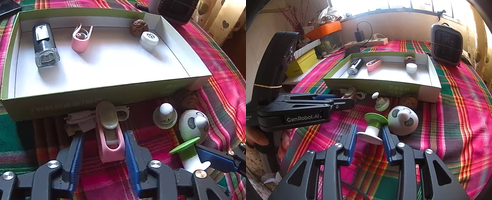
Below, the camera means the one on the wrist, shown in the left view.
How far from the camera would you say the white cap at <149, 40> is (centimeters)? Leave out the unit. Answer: 21.1
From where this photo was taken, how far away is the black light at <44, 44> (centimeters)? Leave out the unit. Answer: 14.0
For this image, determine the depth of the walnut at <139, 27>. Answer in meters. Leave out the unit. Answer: 0.219
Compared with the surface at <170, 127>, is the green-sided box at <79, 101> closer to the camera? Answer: Yes
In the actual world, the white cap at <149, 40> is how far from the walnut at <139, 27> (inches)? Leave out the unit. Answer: 1.2
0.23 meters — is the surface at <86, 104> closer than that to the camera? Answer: Yes
